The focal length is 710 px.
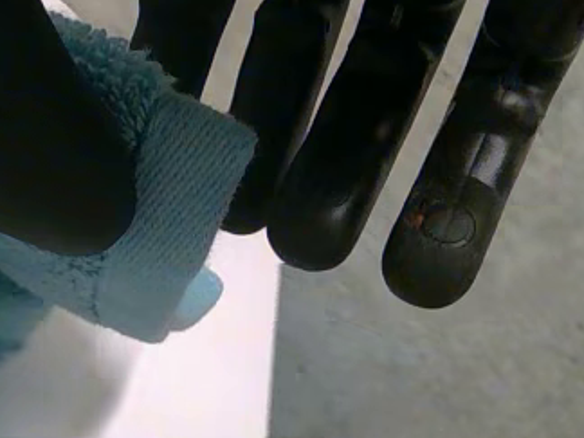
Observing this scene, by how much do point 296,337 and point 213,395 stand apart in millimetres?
365

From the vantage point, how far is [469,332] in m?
0.76

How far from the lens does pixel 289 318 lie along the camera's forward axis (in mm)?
757

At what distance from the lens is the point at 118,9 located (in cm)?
63.5

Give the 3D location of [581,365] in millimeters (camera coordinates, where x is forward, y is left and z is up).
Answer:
(771, -302, -155)

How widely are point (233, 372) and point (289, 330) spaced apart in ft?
1.06

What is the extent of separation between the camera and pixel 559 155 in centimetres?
68.1

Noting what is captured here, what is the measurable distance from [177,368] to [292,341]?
1.278 feet

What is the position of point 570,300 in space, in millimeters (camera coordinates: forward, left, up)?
(739, -276, -83)

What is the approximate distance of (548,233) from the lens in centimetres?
71.1

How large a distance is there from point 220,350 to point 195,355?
0.112 feet

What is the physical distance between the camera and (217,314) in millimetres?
469

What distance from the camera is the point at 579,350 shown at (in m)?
0.76

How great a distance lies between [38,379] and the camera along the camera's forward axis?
288 millimetres

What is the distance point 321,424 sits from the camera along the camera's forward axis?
0.81 m

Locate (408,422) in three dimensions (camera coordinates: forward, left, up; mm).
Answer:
(808, -131, -232)

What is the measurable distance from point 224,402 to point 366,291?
352mm
